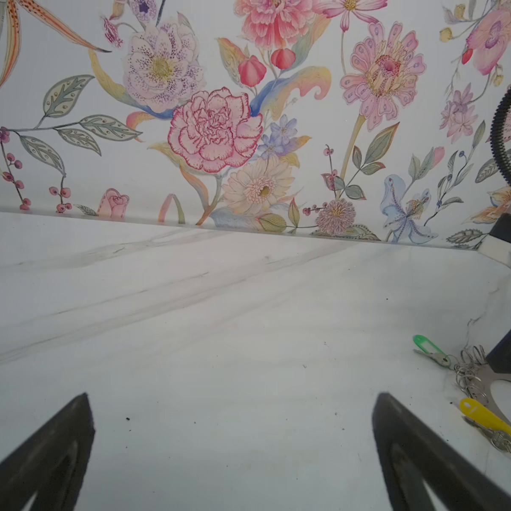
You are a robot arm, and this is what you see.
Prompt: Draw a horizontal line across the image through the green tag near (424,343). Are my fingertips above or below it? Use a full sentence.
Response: The fingertips appear below the green tag near (424,343) in the image.

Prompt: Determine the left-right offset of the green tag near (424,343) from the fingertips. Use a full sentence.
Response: Measured left/right from the fingertips, the green tag near (424,343) sits 0.264 m to the right.

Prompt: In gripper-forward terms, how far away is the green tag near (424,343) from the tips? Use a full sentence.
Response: To be level with the green tag near (424,343), the gripper must still advance 0.230 m.

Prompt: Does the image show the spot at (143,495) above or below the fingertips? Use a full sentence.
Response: The spot at (143,495) appears below the fingertips in the image.

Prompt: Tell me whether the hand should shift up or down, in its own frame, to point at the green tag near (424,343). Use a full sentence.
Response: For pointing at the green tag near (424,343), the required vertical shift in the end effector's frame is down.

